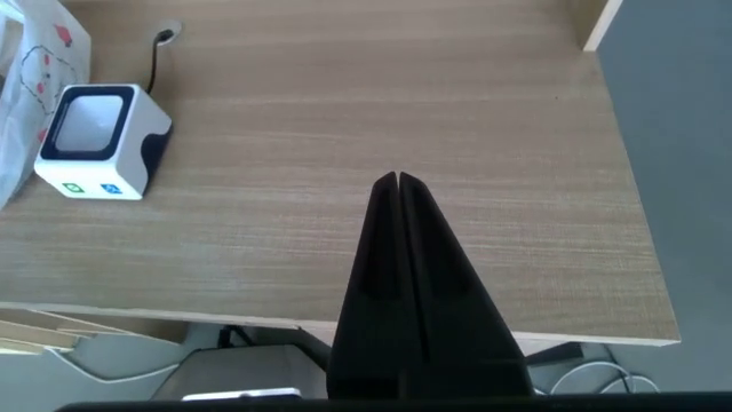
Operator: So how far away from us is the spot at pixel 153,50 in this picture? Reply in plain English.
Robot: 50.4 centimeters from the camera.
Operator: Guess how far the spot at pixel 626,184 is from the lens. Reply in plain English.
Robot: I'd say 37.2 centimeters.
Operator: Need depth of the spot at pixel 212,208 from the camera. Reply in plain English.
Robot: That's 38.4 centimeters.
